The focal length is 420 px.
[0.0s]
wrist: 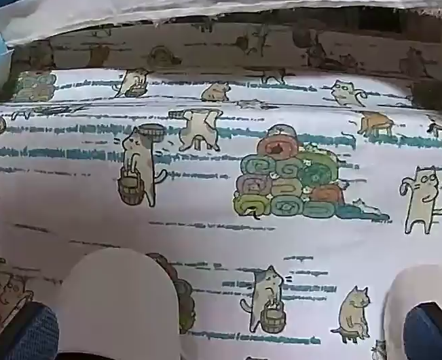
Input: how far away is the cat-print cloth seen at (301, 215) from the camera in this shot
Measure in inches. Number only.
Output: 10.9
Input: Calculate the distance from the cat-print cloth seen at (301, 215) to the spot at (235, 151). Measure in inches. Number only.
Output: 2.5
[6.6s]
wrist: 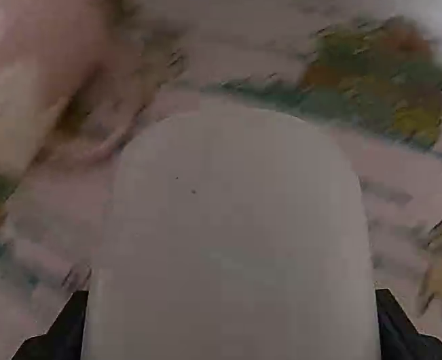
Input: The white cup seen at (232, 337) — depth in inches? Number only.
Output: 3.1
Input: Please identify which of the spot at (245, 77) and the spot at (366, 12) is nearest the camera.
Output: spot at (366, 12)
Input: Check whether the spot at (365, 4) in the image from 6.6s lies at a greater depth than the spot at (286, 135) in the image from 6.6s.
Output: yes
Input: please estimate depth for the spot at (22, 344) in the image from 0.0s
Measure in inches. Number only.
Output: 3.3
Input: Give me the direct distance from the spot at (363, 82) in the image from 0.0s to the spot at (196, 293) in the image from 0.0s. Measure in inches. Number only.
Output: 9.0
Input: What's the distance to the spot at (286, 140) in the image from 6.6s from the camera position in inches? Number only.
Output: 4.1
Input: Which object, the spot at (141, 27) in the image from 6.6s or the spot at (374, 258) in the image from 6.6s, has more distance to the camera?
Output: spot at (141, 27) in the image from 6.6s
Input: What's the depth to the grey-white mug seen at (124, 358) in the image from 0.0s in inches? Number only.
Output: 6.1
